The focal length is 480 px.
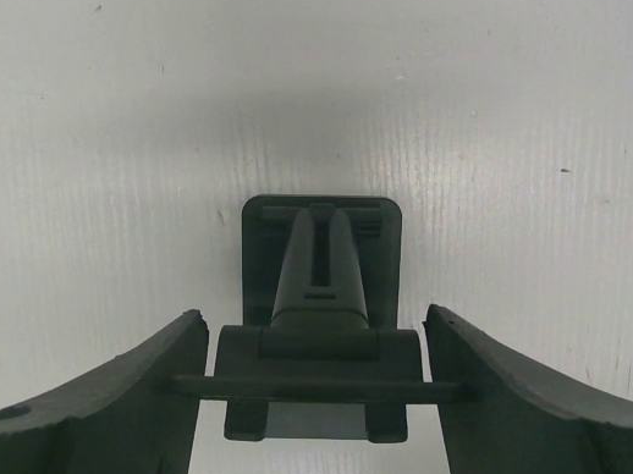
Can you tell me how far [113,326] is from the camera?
8.84 inches

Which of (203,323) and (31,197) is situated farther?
(31,197)

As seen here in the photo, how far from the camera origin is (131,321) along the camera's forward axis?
0.734ft

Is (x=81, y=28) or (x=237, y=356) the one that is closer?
(x=237, y=356)

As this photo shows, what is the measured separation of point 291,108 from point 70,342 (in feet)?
0.498

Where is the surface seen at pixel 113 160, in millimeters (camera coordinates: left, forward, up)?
(91, 215, 34)

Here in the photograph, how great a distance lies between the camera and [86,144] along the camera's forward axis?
0.215 m

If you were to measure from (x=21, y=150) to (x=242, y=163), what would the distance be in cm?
10.0

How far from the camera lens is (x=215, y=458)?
23.2 centimetres

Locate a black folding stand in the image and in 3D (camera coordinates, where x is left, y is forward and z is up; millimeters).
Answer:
(319, 329), at (-1, 114, -22)

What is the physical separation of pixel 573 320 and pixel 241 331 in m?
0.173

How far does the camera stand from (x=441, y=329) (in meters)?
0.135

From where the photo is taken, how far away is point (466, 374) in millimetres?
112

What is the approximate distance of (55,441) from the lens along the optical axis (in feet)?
0.217

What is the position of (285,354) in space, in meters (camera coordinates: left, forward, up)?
(0.007, 0.108, -0.027)

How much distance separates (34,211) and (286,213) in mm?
117

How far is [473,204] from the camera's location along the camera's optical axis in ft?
0.696

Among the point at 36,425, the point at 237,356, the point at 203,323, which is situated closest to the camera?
the point at 36,425
